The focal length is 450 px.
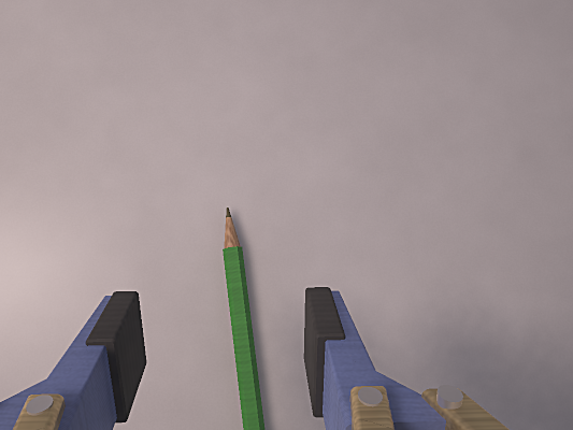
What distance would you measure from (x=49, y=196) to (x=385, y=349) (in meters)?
0.18

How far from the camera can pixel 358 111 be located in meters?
0.25

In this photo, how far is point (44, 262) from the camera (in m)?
0.21

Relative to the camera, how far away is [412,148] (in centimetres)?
24.6

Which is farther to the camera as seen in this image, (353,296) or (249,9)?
(249,9)

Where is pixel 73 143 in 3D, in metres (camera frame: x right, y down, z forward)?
(-0.111, -0.037, 0.228)

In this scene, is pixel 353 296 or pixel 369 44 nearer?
pixel 353 296

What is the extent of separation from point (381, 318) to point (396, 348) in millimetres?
16

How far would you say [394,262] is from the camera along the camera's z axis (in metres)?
0.23

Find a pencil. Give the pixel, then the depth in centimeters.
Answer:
[244,346], 20.9 centimeters

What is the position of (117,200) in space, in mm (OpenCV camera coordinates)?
(-86, -7, 225)

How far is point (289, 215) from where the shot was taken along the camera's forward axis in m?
0.23

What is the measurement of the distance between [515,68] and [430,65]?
5.0cm

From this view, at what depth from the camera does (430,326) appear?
0.23m

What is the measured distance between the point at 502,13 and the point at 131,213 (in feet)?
0.79

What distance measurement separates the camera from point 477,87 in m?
0.26

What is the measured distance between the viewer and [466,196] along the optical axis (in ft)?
0.80
